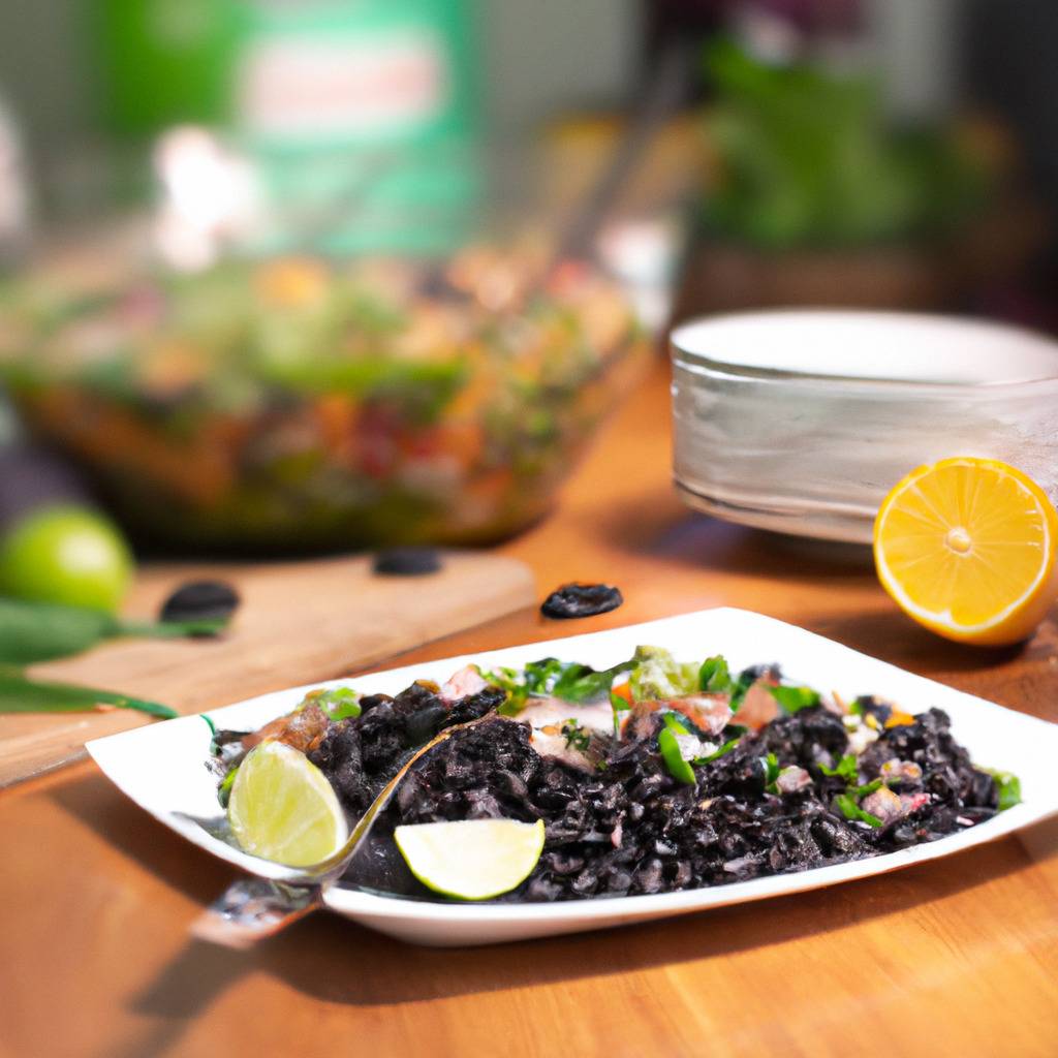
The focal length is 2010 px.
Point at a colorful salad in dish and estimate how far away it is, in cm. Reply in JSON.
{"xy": [611, 780], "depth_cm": 73.0}
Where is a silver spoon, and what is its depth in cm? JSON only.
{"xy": [290, 882], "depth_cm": 68.0}
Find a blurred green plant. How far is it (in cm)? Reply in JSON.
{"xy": [827, 161], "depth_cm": 126.8}
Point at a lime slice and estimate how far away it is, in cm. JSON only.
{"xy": [472, 854], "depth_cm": 69.5}
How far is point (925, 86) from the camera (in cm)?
122.9
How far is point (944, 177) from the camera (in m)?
1.231
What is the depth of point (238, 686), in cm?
94.3
